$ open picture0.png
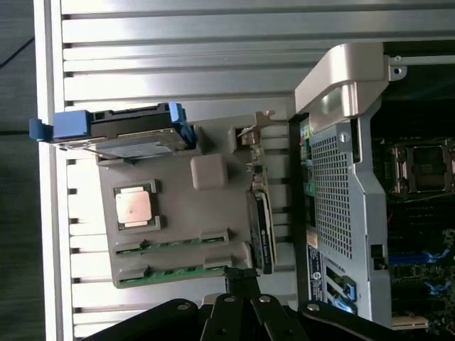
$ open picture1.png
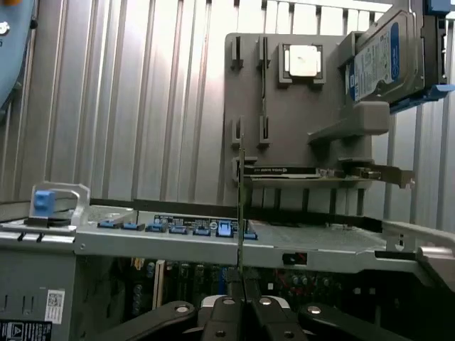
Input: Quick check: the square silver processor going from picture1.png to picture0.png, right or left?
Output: left
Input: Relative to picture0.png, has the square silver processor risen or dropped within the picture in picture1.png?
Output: risen
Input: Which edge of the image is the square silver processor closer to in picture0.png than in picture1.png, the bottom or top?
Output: bottom
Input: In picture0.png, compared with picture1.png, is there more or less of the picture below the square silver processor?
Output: less
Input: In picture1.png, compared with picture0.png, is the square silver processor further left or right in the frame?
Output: right
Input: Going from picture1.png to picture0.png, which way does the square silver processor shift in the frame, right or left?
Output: left
